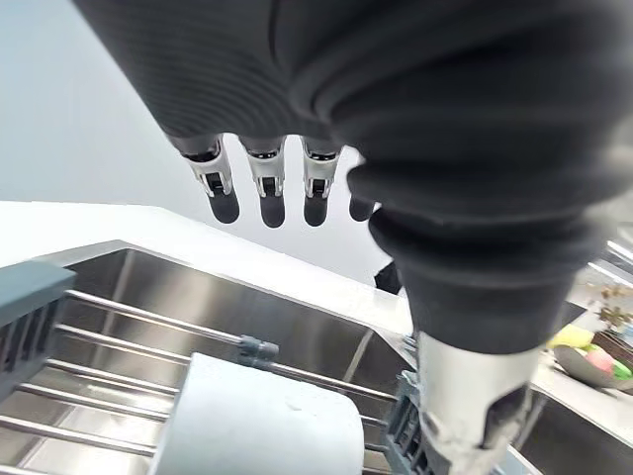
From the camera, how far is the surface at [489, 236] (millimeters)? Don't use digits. sixty millimetres
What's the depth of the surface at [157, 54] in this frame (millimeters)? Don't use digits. seventy-nine millimetres
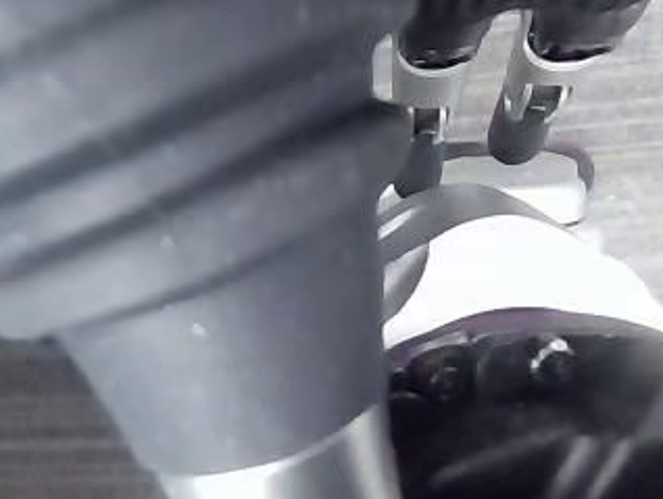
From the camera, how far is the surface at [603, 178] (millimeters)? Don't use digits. six hundred nineteen millimetres
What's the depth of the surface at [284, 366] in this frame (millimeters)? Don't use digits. sixty-two millimetres
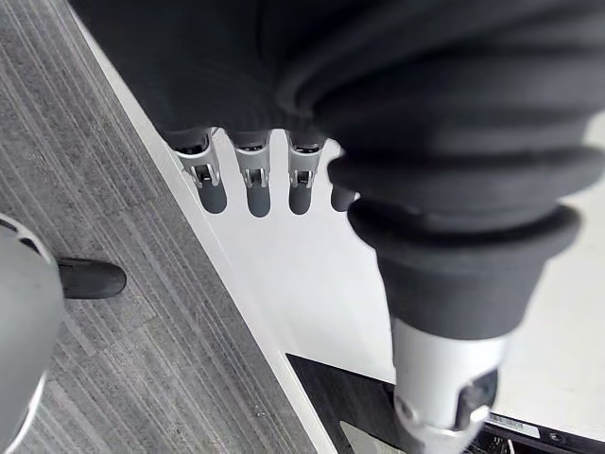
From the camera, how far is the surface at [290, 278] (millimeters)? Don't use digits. four hundred ninety-three millimetres
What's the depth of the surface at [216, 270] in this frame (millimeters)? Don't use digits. six hundred thirty-five millimetres
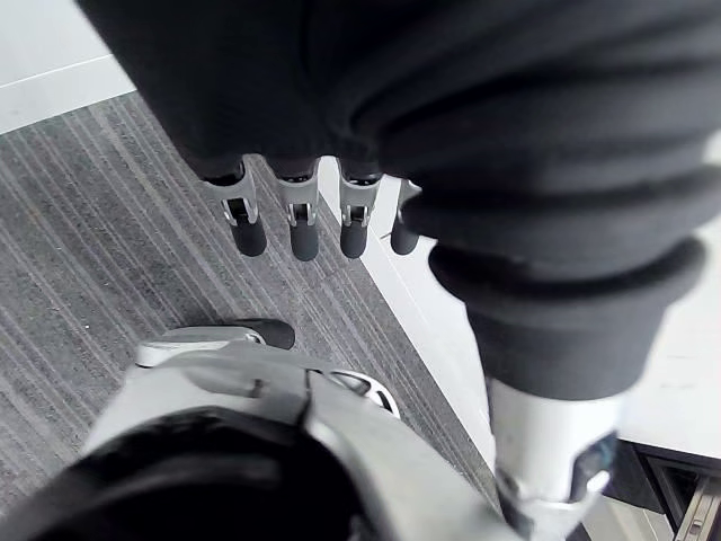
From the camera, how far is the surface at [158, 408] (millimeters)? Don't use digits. one hundred five millimetres
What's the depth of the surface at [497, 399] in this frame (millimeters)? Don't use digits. seventy millimetres
